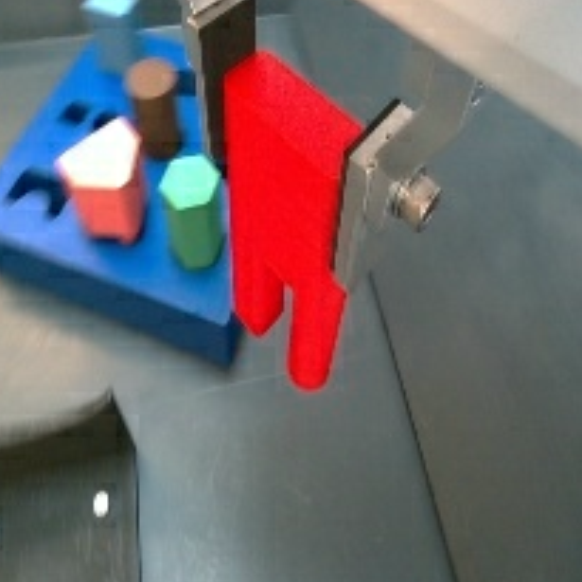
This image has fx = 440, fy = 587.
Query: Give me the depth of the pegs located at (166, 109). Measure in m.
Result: 0.352 m
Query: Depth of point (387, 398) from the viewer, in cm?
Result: 35.7 cm
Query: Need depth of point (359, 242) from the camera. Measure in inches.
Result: 4.8 in
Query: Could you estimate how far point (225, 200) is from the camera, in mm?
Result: 369 mm
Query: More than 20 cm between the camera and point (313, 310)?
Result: no
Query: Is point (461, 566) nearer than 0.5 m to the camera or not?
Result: yes
